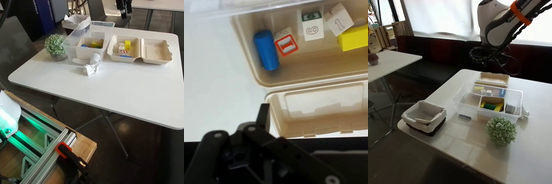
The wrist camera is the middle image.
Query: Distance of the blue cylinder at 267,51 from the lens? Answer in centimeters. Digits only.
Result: 29.6
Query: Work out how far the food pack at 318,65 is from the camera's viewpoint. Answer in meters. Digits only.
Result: 0.320
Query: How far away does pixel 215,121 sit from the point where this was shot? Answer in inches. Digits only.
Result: 18.0
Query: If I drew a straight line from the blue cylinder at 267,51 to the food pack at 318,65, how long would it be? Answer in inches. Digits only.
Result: 3.6
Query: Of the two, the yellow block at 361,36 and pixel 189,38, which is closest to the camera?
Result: yellow block at 361,36
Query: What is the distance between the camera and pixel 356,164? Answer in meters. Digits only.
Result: 0.089
